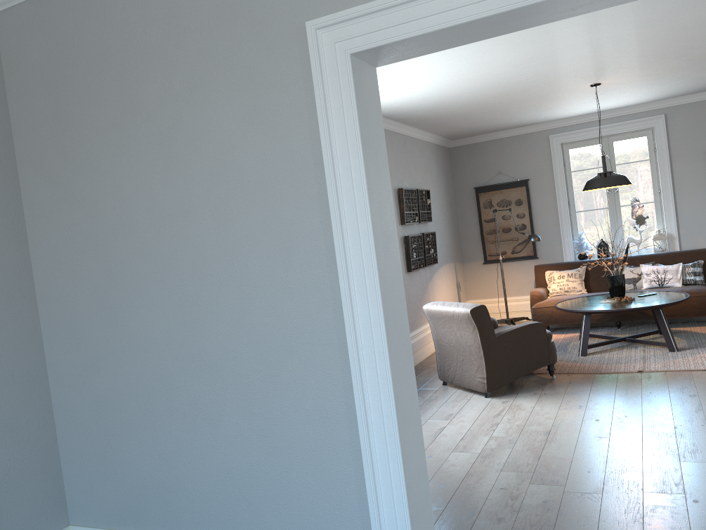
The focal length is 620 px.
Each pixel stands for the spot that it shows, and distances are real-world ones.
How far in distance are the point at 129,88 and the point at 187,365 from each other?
1.11 meters

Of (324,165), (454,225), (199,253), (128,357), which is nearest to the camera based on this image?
(324,165)

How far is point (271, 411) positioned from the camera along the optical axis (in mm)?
2307

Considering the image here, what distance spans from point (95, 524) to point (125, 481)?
0.29 meters

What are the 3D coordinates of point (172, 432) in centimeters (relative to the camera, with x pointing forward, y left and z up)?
(252, 73, -68)

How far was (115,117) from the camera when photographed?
2.49 meters

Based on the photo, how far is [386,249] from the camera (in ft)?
7.05

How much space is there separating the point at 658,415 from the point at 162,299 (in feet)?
11.5

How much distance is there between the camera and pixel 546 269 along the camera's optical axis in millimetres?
8244

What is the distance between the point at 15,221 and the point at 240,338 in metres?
1.22

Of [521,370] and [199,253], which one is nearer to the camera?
[199,253]

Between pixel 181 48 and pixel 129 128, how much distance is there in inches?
15.4

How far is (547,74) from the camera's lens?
18.7ft

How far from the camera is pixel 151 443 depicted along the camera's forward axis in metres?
2.57

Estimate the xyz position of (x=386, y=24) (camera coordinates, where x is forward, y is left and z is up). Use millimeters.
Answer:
(1968, -107, 761)

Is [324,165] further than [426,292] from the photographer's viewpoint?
No

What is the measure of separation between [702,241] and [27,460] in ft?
26.3

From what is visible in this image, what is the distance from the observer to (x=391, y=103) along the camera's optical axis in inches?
239

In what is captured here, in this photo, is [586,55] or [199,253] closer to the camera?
[199,253]

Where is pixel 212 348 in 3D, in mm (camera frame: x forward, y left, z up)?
(2394, 540, -320)

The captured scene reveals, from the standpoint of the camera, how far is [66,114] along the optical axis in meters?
2.61

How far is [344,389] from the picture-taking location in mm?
2170

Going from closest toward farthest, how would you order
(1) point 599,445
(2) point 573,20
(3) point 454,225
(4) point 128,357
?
1. (4) point 128,357
2. (1) point 599,445
3. (2) point 573,20
4. (3) point 454,225
